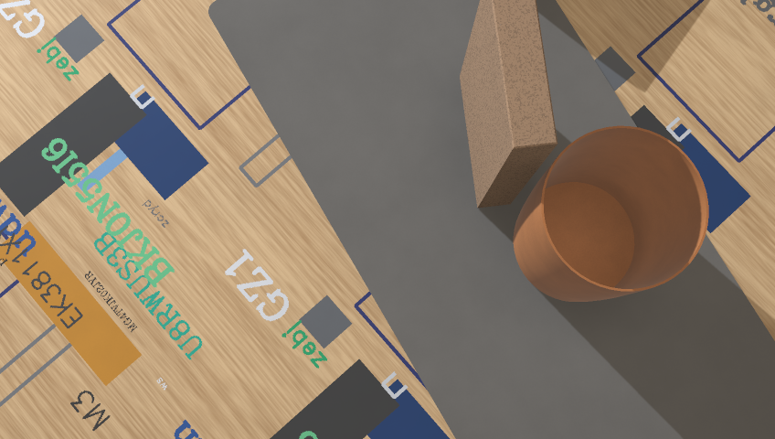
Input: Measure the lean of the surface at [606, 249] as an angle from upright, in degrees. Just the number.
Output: 90
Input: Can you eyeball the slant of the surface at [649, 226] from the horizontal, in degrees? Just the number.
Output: 87
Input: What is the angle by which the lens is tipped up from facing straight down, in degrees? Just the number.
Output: 9
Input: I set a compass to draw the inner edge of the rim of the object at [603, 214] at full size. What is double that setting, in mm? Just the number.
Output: 87
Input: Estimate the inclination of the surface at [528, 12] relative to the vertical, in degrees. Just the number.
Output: 90
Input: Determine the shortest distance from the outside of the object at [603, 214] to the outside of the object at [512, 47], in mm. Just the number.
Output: 5
